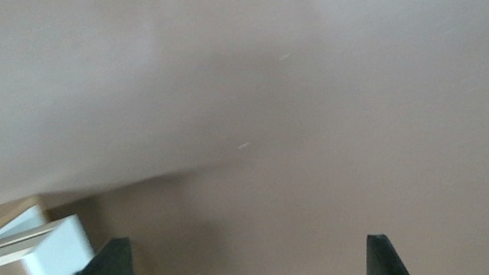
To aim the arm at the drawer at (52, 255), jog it 23 centimeters left and 14 centimeters down.
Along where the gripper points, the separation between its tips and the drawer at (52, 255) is 25 centimeters.
